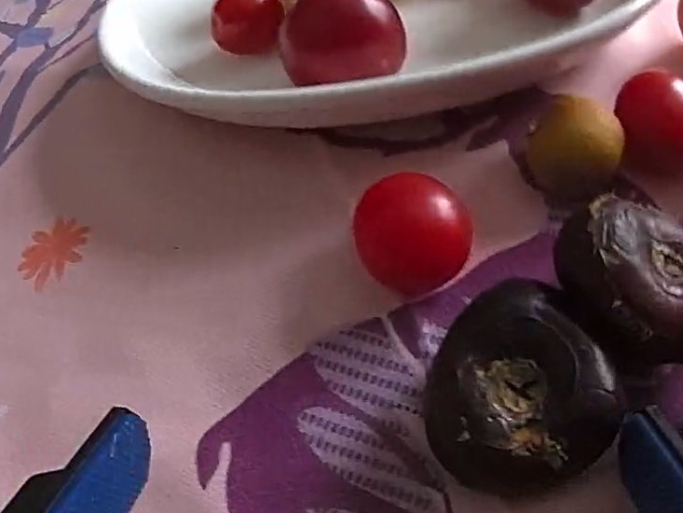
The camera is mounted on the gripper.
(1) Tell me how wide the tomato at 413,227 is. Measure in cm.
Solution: approx. 2.9 centimetres
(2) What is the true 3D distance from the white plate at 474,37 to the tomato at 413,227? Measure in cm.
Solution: approx. 10.2 centimetres
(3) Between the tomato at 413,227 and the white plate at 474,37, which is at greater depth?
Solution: the white plate
